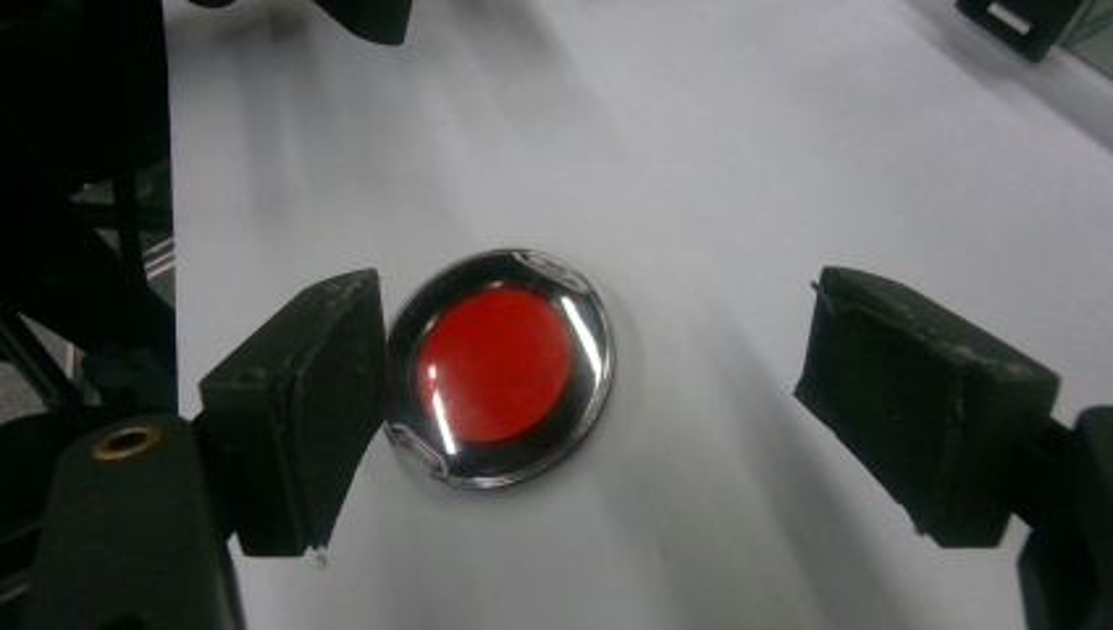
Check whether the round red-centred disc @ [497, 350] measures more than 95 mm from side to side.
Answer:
Nope
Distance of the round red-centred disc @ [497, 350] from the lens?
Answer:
Estimated at 5.5 in.
